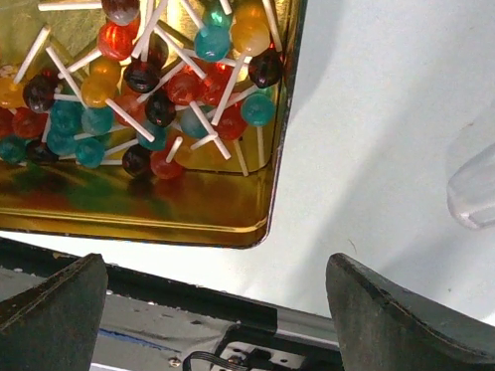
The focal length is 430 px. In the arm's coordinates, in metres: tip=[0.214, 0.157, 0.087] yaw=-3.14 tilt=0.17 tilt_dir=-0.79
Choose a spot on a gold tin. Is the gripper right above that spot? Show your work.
Gold tin: pixel (205, 209)
Spot straight below the gripper: (233, 140)
Gap right in the image ~ -0.012 m
Gap up in the image ~ -0.028 m
Image right, in the arm's axes = (cos(yaw), sin(yaw)) = (cos(-3.14), sin(-3.14)) = (-1.000, -0.002)
Image up, in the arm's axes = (-sin(yaw), cos(yaw)) = (0.002, -1.000)
Move = gap right * image right + gap up * image up = -0.012 * (-1.000, -0.002) + (-0.028) * (0.002, -1.000) = (0.012, 0.028) m
New position = tip + move = (0.214, 0.157) + (0.012, 0.028) = (0.226, 0.185) m
Distance to move = sqrt(0.012**2 + 0.028**2) = 0.030 m
Lined up (within 0.02 m)? 0.030 >= 0.02, so no
